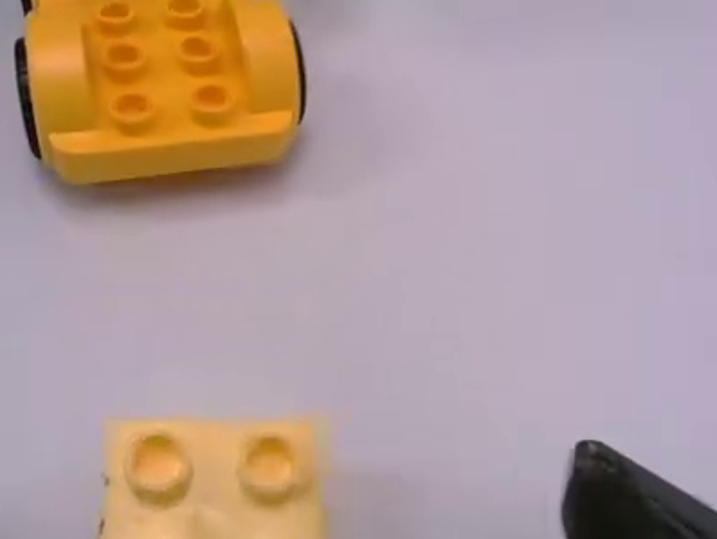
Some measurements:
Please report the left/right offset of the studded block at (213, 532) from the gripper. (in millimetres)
left 7 mm
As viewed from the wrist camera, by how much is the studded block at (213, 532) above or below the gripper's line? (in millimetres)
down 8 mm
